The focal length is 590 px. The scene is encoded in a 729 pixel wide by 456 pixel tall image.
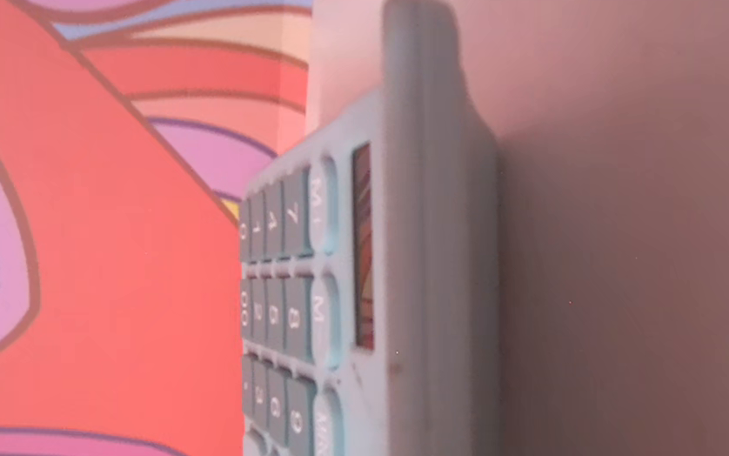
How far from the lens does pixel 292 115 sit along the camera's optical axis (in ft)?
0.952

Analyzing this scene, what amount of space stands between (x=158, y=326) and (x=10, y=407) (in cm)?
8.4

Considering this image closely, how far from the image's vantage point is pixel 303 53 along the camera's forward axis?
277 mm

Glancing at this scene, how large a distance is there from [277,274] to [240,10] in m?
0.151

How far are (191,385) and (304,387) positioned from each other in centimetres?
25.0

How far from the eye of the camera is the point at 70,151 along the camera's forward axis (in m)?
0.276

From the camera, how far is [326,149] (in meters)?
0.116

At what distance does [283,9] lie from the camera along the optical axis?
0.887 ft

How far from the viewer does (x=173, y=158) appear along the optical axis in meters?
0.288

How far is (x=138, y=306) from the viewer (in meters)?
0.319

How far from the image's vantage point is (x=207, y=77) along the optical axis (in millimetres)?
275

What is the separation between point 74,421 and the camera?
343 millimetres

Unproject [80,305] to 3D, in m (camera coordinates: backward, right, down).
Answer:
(-0.311, -0.137, 0.038)

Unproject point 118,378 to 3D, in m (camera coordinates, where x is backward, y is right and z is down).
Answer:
(-0.337, -0.132, 0.079)

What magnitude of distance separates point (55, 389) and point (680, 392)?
0.334 meters

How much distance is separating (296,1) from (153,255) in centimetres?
13.3

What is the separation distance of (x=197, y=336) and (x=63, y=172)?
103 millimetres

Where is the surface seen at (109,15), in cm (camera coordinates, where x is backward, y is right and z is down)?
(-25.6, -9.6, -7.5)
